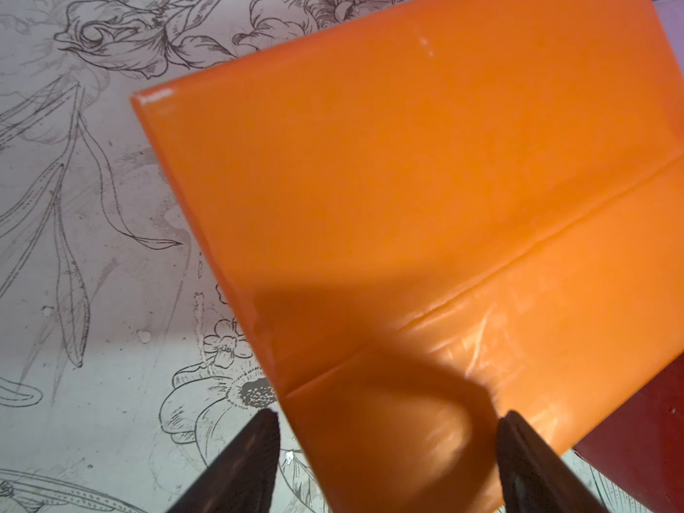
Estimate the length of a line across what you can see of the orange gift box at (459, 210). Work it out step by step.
Physical size ≈ 13.3 cm
Edge pixels: (375, 13), (562, 450)
Size in the image = √((562 - 375)² + (450 - 13)²) = 475 px
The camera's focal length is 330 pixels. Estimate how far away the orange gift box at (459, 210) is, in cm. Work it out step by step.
Distance from the camera = focal length × physical size / size in the image = 330 × 13.3 / 475 = 9.2 cm
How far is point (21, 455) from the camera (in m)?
0.155
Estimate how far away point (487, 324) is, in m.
0.095
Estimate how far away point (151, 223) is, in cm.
17.5
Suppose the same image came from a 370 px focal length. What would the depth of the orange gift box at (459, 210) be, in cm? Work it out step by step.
Distance from the camera = focal length × physical size / size in the image = 370 × 13.3 / 475 = 10.4 cm
